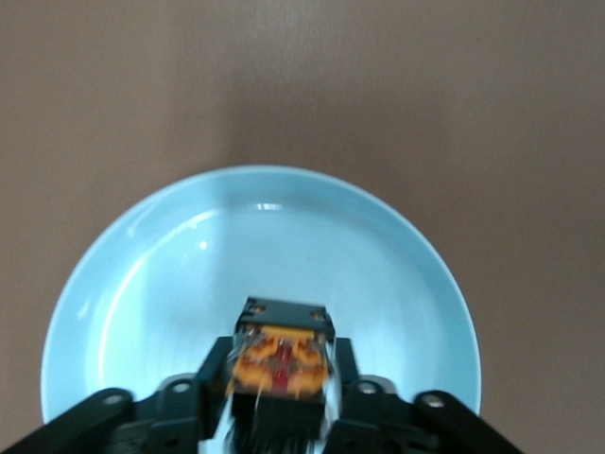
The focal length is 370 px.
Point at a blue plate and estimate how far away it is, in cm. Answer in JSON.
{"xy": [163, 284], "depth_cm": 16.8}
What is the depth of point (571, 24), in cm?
17.8
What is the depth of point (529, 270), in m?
0.180
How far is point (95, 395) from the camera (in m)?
0.109
